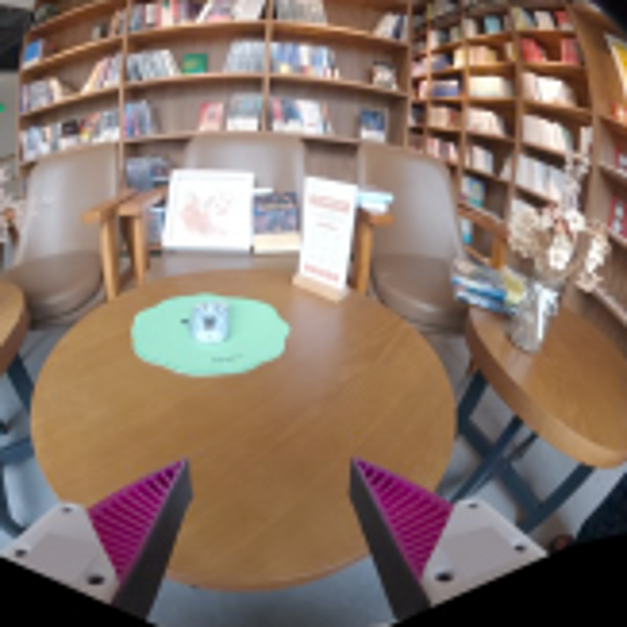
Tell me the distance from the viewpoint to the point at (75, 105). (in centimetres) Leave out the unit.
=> 155.8
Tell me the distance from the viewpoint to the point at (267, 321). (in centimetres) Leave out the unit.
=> 55.0
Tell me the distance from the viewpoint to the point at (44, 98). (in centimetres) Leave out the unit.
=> 130.9
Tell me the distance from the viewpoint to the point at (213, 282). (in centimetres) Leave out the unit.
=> 64.9
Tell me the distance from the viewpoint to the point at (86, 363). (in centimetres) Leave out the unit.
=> 39.9
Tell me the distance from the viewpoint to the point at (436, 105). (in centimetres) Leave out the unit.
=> 320.4
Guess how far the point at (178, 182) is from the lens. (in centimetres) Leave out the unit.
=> 104.6
